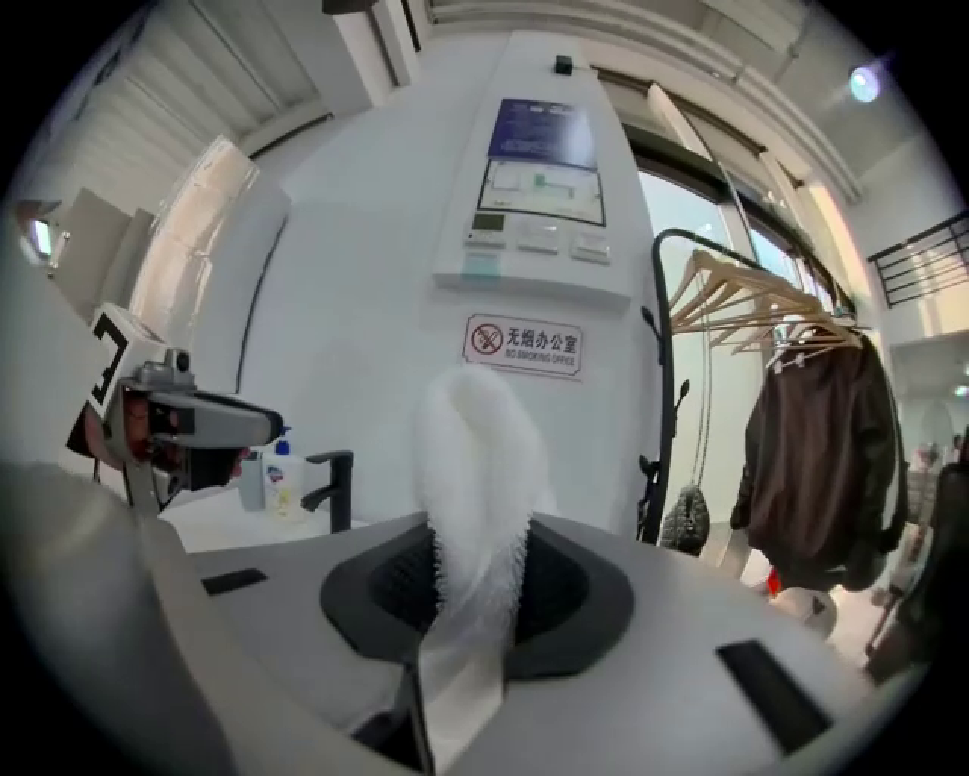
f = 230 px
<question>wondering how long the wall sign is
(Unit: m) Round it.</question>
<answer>about 0.25m</answer>
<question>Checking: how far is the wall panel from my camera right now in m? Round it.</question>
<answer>about 0.43m</answer>
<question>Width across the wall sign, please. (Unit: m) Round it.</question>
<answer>about 0.11m</answer>
